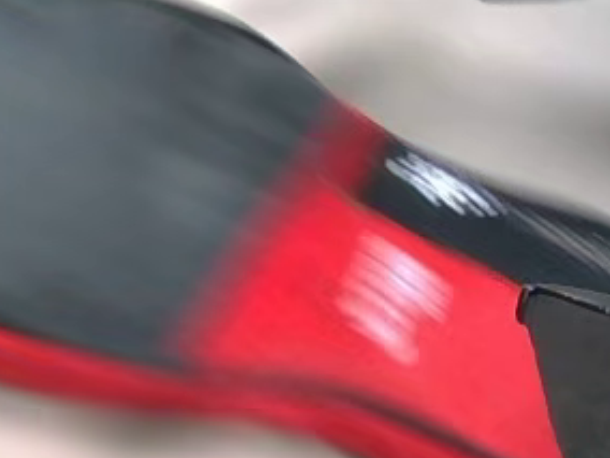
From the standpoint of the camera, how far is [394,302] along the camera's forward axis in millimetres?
226

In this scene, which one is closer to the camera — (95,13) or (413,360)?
(413,360)

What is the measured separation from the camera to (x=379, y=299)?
8.89 inches

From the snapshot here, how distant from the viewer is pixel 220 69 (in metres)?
0.30

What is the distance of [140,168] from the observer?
25.1 centimetres

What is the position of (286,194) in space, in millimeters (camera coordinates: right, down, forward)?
(-6, -10, 255)

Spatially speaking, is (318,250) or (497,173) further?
(497,173)

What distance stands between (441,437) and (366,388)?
0.80 inches

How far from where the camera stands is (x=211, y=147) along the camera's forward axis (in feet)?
0.88

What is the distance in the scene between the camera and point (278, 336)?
0.21 metres

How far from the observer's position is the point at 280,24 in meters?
0.35

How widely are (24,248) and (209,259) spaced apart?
50 millimetres

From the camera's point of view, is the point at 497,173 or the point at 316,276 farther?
the point at 497,173

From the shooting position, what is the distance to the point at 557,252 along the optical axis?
10.56 inches

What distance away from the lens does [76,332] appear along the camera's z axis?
19.7 centimetres

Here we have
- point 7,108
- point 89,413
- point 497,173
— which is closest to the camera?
point 89,413

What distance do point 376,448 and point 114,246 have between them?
8.6cm

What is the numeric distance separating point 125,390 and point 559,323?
4.65 inches

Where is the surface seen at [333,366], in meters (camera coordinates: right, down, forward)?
(0.006, 0.033, 0.206)

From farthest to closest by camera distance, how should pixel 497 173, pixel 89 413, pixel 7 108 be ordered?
1. pixel 497 173
2. pixel 7 108
3. pixel 89 413

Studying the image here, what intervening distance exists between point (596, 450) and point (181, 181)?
0.18 metres

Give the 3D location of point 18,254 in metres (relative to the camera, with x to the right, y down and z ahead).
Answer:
(-0.075, 0.007, 0.211)

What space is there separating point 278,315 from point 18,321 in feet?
0.21
